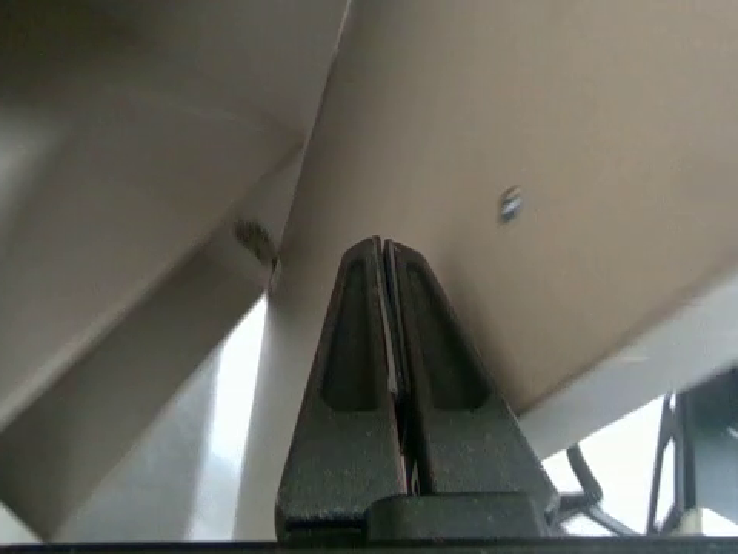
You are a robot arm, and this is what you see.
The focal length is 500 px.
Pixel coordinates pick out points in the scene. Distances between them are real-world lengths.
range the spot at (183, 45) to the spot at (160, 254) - 24 cm
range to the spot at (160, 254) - 36 cm
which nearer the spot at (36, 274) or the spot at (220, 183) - the spot at (36, 274)
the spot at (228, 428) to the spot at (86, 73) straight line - 47 cm
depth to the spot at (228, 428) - 69 cm
